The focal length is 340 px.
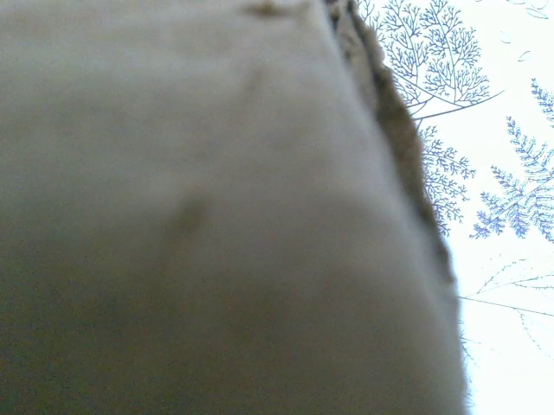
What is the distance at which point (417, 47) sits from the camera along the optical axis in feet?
0.445

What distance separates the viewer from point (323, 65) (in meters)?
0.137

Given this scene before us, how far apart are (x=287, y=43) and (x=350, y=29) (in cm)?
2.6

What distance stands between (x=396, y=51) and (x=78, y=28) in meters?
0.128

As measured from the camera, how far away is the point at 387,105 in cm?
14.0

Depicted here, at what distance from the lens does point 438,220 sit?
5.78 inches

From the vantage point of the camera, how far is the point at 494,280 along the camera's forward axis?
153mm

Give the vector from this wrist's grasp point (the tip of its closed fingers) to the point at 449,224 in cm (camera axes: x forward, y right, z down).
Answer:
(5.4, 7.4, -2.8)

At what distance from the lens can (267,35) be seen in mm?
137

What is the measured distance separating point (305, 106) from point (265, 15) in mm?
40

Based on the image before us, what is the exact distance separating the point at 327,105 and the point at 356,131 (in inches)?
0.61

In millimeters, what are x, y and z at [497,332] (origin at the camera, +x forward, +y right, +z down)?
(157, 102, 59)

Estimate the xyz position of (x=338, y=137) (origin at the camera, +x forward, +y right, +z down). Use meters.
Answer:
(0.136, 0.023, -0.028)

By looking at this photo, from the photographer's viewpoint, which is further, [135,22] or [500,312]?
[500,312]

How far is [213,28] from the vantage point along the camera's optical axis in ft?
0.446

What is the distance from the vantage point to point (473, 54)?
13.7 cm

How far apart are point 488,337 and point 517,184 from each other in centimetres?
7.2

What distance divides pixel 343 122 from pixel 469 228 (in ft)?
0.243

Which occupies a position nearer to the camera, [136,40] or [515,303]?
[136,40]

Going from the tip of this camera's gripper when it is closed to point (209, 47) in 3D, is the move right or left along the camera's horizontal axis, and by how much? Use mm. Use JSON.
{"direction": "left", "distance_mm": 30}

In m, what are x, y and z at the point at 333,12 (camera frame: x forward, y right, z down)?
(0.134, 0.022, -0.078)

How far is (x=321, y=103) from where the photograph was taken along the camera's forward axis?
0.449 ft

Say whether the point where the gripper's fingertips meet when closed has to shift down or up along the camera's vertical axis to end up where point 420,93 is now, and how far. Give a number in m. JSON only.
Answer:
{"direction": "up", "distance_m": 0.082}

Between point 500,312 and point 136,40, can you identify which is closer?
point 136,40

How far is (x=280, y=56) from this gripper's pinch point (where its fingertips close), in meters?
0.107
